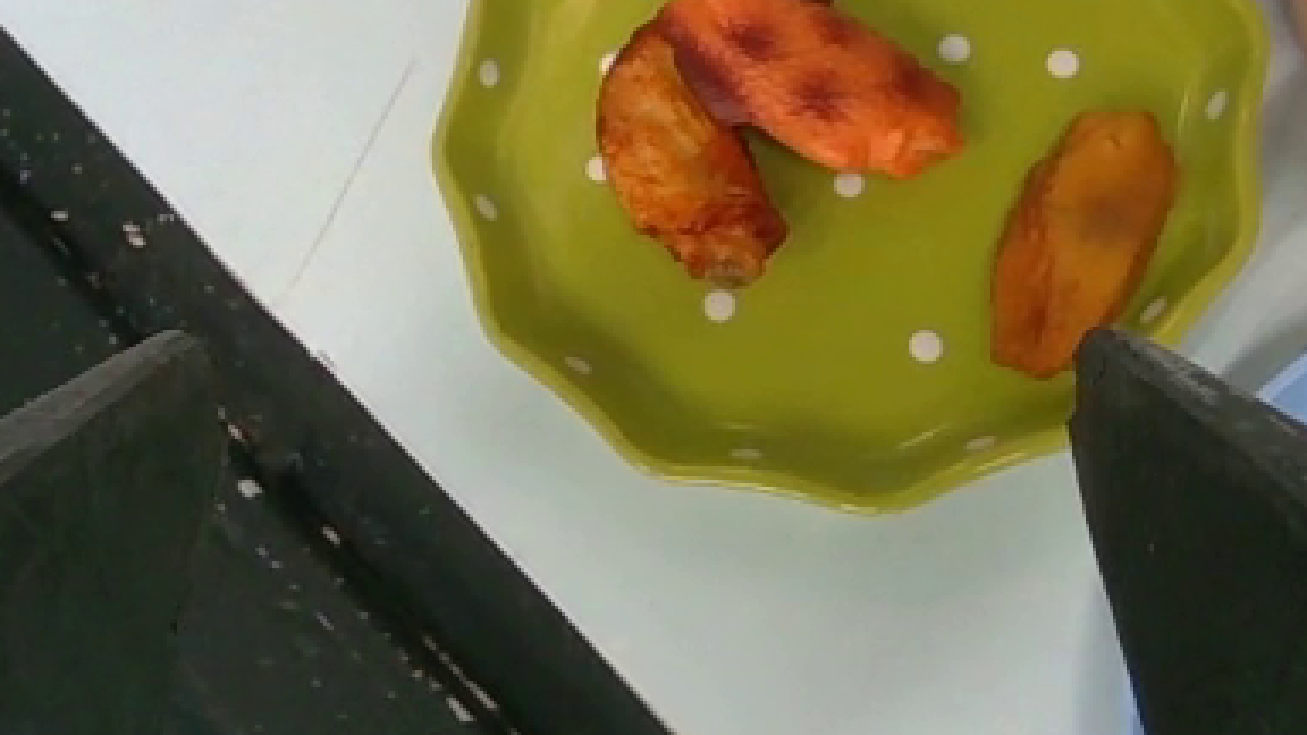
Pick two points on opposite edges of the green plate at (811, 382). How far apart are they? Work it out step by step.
Real size ~ 19.0 cm
Edge pixels: (445, 115), (1254, 151)
Size in pixels = sqrt((1254 - 445)**2 + (151 - 115)**2) = 810 px
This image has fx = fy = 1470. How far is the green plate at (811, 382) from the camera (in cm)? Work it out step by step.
Depth = focal length * real size / size in pixels = 1470 * 19.0 / 810 = 34.5 cm
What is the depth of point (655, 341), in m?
0.35
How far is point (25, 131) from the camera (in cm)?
41.9
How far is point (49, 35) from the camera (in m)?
0.42
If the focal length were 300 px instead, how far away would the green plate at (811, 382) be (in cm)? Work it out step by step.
Depth = focal length * real size / size in pixels = 300 * 19.0 / 810 = 7.0 cm
